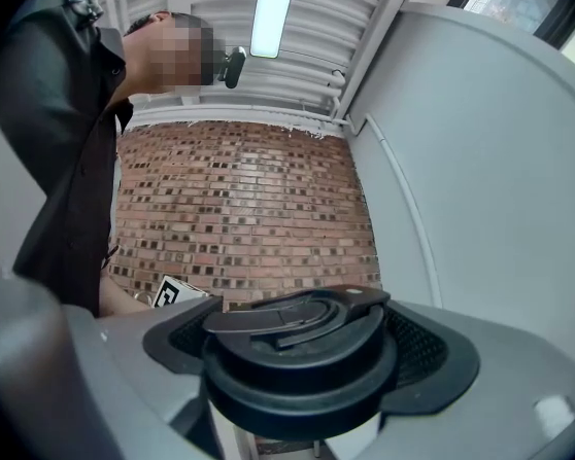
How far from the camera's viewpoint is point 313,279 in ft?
2.766

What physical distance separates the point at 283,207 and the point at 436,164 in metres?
0.874

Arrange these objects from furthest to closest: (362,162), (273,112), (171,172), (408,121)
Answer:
(273,112) → (362,162) → (171,172) → (408,121)

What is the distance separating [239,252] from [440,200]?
3.414 ft

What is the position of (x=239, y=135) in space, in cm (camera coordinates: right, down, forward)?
(-40.8, -77.9, 115.2)

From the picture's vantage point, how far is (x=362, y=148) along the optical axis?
3.684 feet

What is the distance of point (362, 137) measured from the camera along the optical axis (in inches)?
43.85

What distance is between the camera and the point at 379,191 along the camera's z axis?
940 mm

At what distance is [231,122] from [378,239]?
154.4 centimetres

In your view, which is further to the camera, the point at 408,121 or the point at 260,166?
the point at 260,166

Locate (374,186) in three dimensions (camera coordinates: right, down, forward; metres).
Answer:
(0.623, -0.313, 0.993)

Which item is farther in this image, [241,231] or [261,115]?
[261,115]

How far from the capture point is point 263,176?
1.034m

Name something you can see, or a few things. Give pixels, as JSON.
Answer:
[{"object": "lid", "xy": [301, 355]}]

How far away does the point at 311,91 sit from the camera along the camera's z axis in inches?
42.86

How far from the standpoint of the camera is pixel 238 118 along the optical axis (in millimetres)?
1235

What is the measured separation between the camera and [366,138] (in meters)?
1.062

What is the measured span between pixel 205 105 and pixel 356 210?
1551 mm
